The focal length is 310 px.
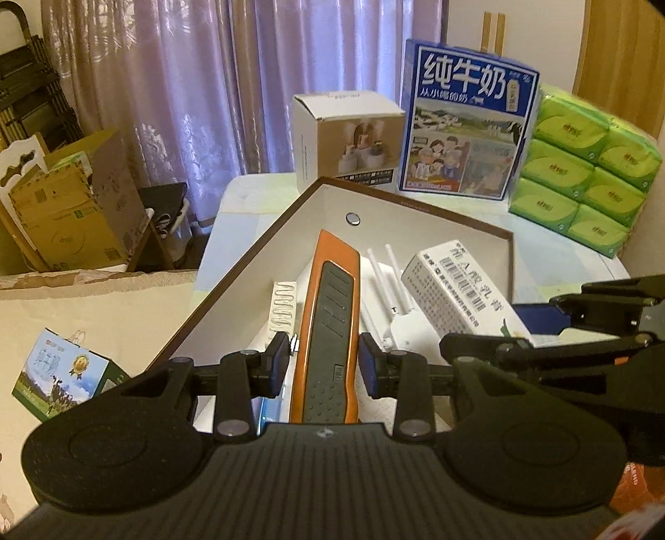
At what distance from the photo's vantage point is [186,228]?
1458mm

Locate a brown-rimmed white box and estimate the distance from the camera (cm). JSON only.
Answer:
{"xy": [249, 266], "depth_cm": 29.2}

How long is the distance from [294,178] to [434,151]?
0.868 ft

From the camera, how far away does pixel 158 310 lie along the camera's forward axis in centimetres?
70.4

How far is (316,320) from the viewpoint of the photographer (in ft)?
0.486

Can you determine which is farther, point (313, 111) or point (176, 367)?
point (313, 111)

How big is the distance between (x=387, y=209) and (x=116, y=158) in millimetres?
927

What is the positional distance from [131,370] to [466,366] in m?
0.730

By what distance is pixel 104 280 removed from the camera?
2.538 feet

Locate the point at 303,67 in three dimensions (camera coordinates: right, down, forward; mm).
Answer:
(-93, -840, 1138)

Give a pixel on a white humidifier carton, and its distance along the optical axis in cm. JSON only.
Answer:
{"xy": [345, 137], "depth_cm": 38.4}

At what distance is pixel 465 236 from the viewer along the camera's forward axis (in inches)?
13.18

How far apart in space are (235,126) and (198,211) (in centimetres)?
56.1

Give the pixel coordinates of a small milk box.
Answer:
[62,374]

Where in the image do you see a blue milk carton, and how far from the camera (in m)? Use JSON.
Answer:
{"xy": [466, 129], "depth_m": 0.455}

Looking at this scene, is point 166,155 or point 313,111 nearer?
point 313,111

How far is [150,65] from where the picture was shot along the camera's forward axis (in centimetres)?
100.7

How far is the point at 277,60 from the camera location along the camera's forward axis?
107.6cm

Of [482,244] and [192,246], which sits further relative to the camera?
[192,246]

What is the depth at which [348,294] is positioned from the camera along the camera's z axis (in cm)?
16.1

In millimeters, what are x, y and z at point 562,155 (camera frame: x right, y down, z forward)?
(402, -181, 386)
